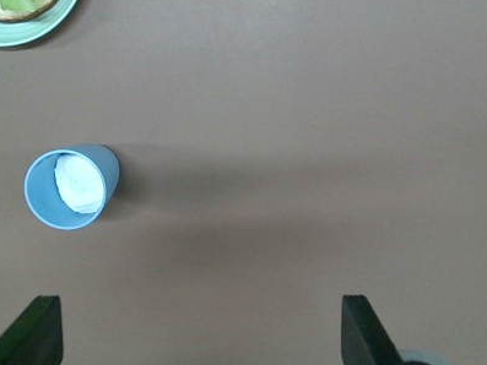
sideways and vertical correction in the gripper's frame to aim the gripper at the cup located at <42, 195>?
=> left 18.8 centimetres, down 3.8 centimetres
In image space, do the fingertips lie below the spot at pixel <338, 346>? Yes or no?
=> no
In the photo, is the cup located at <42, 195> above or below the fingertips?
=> above
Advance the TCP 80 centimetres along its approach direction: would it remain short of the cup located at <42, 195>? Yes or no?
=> no
